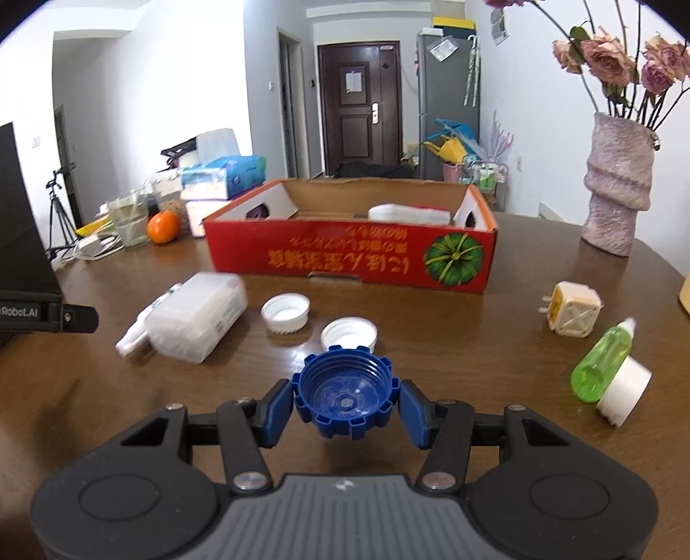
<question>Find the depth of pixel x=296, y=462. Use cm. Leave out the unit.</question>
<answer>17.4</answer>
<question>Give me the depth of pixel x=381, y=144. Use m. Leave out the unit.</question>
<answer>4.142</answer>
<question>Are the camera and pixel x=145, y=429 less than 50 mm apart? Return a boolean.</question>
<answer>False</answer>
